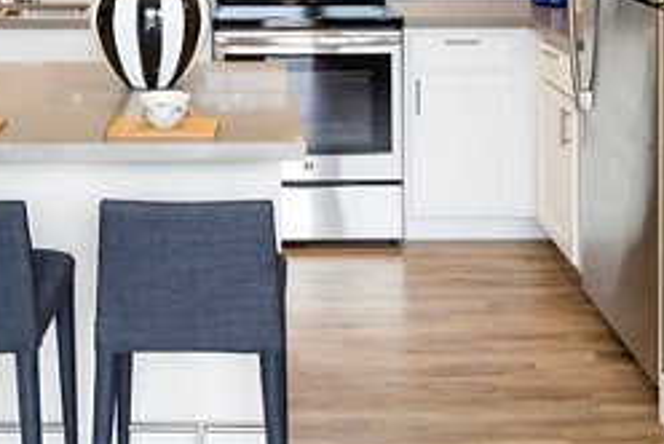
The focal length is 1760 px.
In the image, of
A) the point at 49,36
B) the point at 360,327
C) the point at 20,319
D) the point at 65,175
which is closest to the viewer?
the point at 20,319

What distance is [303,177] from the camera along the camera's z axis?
6.92 meters

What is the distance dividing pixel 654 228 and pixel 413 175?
2182 mm

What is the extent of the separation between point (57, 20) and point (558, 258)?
2138mm

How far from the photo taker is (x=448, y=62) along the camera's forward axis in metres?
6.90

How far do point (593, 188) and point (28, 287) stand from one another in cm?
270

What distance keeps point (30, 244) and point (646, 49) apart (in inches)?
76.8

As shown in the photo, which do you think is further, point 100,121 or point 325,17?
point 325,17

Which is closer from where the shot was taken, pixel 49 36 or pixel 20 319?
pixel 20 319

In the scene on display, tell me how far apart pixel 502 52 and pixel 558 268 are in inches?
35.7

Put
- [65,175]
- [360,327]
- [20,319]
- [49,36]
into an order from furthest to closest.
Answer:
[49,36]
[360,327]
[65,175]
[20,319]

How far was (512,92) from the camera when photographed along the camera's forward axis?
6931 millimetres

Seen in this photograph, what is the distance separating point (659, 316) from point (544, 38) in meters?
2.08

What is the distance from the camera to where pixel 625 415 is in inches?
190

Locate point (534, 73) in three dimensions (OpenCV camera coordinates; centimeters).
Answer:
(79, -58, 690)

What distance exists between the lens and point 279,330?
11.1ft

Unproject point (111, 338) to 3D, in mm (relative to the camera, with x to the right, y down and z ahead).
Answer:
(-424, 223, 3372)

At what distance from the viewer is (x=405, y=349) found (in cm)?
548

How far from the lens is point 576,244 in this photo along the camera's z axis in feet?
20.2

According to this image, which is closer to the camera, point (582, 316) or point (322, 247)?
point (582, 316)

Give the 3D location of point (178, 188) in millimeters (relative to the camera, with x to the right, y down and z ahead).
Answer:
(-348, -75, 3961)

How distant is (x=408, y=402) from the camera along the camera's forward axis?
4.92 m

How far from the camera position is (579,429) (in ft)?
15.4
